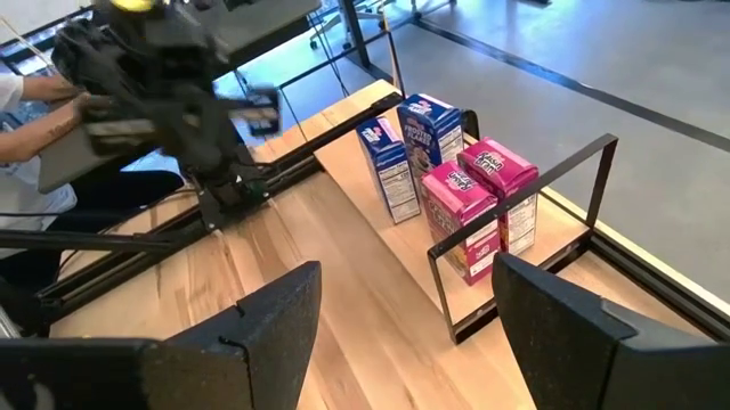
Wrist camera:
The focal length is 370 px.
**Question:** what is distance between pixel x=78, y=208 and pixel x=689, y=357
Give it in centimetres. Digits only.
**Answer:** 147.7

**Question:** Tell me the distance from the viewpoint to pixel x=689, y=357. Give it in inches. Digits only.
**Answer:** 1.8

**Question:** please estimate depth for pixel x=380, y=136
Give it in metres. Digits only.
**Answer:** 0.435

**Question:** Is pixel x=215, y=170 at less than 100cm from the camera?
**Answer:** yep

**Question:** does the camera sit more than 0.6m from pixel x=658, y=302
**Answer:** nope

